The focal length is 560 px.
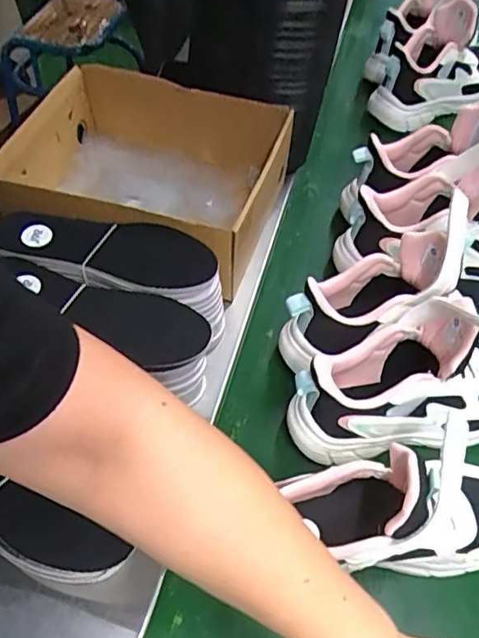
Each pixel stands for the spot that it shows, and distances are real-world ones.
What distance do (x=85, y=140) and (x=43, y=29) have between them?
0.921 metres

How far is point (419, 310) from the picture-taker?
1.543 ft

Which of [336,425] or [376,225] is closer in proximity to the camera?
[336,425]

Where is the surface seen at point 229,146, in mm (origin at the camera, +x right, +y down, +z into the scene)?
(-11, -200, 670)

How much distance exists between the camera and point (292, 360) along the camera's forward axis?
21.52 inches

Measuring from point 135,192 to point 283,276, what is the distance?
0.661 feet

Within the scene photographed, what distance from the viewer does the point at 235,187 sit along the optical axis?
68.4cm

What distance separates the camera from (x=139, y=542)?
280 mm

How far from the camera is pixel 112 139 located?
0.718 metres

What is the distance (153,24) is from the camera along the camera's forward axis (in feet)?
3.710

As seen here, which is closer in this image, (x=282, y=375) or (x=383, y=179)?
(x=282, y=375)

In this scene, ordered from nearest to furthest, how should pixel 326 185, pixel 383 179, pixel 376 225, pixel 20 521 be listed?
pixel 20 521
pixel 376 225
pixel 383 179
pixel 326 185

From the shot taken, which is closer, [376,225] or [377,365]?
[377,365]

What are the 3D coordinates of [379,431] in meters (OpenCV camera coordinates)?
(0.123, 0.099, 0.474)

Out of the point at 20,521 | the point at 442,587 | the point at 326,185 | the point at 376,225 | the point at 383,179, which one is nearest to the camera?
the point at 20,521

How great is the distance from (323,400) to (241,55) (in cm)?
46.4

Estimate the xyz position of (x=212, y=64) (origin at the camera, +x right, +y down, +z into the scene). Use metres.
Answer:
(-0.034, -0.335, 0.770)

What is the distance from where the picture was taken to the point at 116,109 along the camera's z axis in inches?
27.88

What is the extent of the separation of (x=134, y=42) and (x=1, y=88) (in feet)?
1.231

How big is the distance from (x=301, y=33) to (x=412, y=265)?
0.277 meters

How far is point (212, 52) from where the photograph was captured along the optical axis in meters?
0.763

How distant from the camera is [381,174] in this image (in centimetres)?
64.6

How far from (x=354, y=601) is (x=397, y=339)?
0.260m
